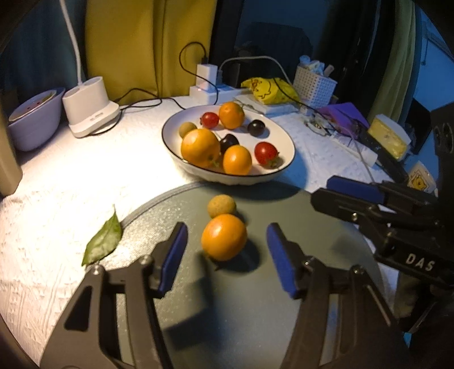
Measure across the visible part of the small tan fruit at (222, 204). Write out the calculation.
Real size ≈ 2.5 cm
Edge pixels: (207, 208), (235, 202)
Apparent size = √((235 - 207)² + (208 - 202)²) = 29 px
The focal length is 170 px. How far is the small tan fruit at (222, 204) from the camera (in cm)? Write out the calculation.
Depth = focal length × real size / apparent size = 170 × 2.5 / 29 = 14.7 cm
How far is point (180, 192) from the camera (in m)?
0.176
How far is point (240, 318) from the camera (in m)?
0.101
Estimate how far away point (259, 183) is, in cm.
20.1
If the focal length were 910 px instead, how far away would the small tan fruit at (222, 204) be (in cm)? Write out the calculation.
Depth = focal length × real size / apparent size = 910 × 2.5 / 29 = 78.4 cm
